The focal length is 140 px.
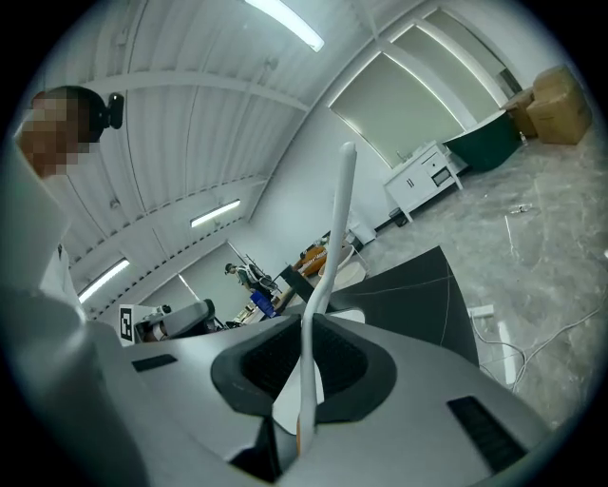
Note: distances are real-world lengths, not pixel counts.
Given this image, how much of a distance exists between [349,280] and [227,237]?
404.7 cm

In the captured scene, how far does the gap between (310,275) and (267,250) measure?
6.520 ft

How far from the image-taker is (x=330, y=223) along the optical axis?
3490 millimetres

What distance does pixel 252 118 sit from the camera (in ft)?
5.82

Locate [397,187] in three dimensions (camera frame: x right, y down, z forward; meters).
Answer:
(1.433, -0.896, 1.941)

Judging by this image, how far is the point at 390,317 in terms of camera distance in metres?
0.25

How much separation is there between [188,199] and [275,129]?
211.0cm

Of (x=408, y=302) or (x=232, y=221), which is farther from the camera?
(x=232, y=221)

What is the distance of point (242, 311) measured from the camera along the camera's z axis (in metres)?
3.72

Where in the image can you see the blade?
[342,191]

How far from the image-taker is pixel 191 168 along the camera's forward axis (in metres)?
1.72

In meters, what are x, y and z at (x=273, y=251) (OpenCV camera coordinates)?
(-1.171, 0.235, 5.014)

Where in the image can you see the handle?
(309, 381)

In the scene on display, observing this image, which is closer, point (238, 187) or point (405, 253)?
point (405, 253)

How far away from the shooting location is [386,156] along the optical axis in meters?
2.21

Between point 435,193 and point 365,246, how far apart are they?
63.02 inches

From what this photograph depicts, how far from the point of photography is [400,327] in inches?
8.37

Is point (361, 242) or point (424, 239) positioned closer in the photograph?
point (424, 239)

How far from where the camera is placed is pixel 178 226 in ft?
8.04
